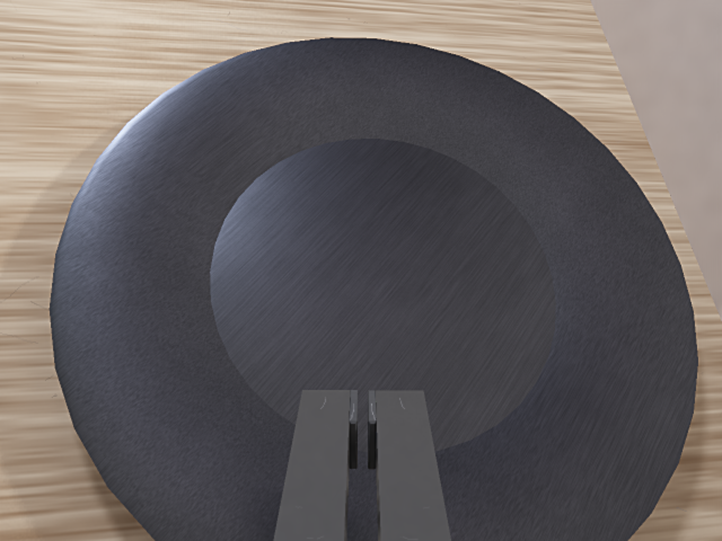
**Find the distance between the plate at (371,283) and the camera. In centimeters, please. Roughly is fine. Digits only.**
24

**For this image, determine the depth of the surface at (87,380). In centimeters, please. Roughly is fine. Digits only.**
19

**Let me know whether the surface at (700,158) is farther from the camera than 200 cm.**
No.

